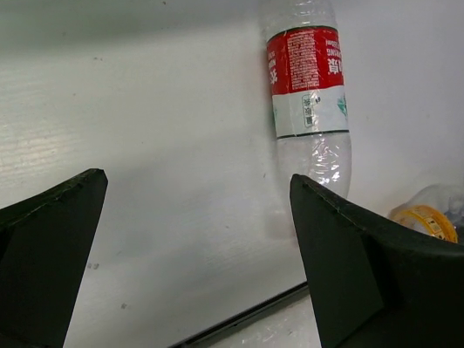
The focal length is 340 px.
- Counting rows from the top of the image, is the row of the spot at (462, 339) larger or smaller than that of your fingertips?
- Larger.
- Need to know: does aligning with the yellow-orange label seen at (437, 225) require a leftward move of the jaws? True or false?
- False
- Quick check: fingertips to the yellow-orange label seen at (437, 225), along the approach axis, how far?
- Approx. 6.8 centimetres.
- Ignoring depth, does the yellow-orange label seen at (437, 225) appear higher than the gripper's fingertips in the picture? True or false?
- False.
